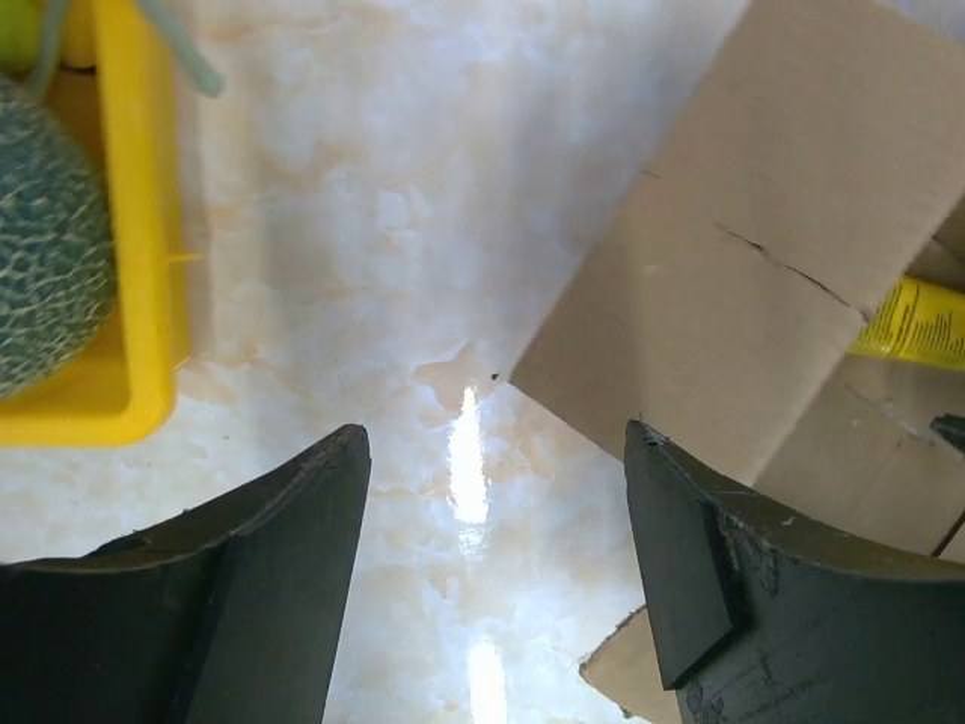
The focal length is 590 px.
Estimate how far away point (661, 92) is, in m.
0.251
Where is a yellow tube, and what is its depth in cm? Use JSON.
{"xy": [920, 323], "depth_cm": 25.7}
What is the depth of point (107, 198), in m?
0.190
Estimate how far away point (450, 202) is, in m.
0.252
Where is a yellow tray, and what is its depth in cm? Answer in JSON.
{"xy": [112, 395], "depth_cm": 21.4}
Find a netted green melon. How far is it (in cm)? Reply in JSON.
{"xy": [58, 285], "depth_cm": 16.9}
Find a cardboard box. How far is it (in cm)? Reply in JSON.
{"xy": [805, 180], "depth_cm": 16.6}
